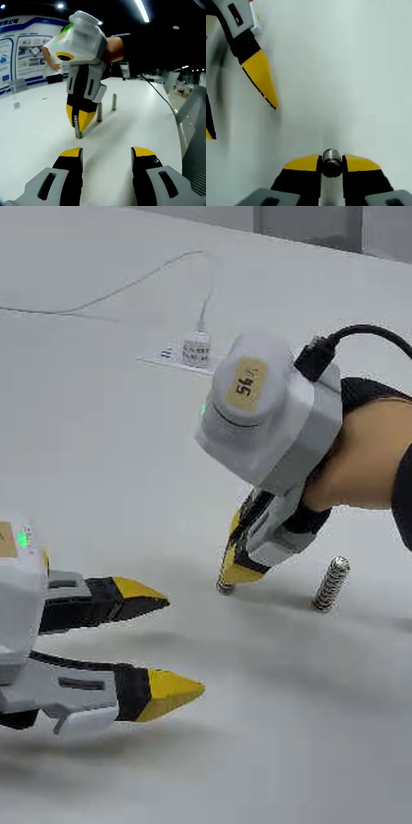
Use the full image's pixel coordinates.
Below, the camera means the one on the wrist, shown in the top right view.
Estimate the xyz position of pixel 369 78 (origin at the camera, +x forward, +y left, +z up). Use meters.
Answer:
(0.161, -0.069, 0.028)

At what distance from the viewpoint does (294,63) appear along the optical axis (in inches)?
6.84

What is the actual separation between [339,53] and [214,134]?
0.553 ft

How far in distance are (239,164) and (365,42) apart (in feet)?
0.708

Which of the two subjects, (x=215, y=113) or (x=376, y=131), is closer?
(x=376, y=131)

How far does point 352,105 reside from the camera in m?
0.157

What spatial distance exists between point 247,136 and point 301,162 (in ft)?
0.302

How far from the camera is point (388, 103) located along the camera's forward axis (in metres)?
0.153

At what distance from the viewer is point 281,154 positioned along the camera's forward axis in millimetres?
153

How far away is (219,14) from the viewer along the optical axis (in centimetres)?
10.1

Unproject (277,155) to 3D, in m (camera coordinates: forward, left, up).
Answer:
(0.153, 0.035, -0.057)

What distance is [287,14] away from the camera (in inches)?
7.60

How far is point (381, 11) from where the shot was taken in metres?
0.182

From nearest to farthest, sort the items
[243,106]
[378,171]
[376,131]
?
[378,171] → [376,131] → [243,106]

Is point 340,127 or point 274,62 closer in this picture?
point 340,127

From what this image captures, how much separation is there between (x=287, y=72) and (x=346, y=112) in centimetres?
8.0

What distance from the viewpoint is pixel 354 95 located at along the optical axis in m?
0.159
